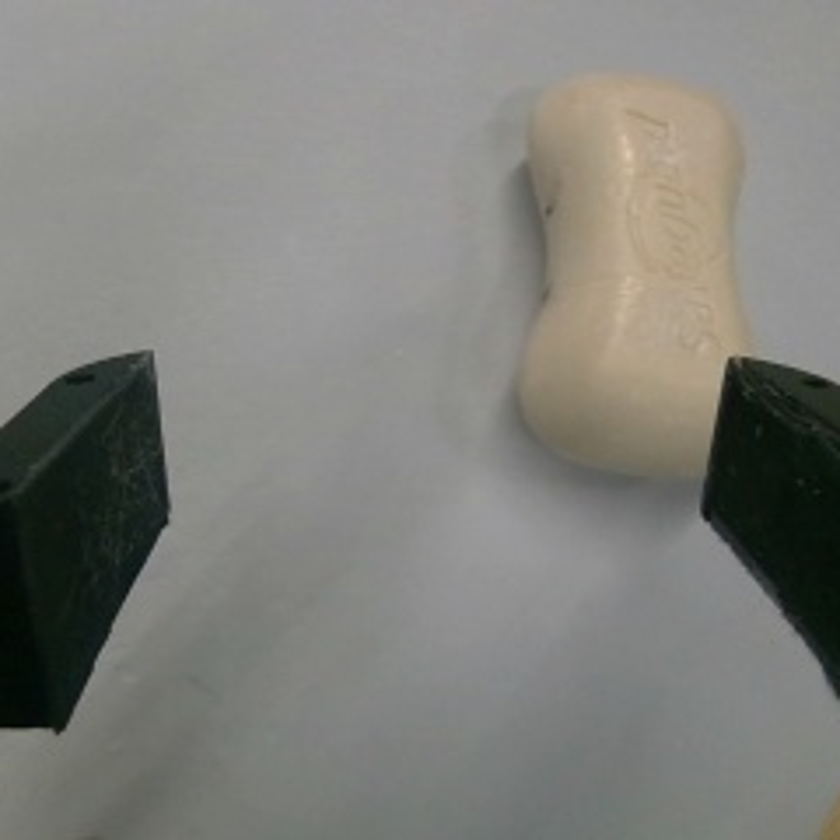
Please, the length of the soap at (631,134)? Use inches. ~3.4in
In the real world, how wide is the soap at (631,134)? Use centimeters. ~3.7cm
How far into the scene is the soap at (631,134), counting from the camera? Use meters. ~0.159m
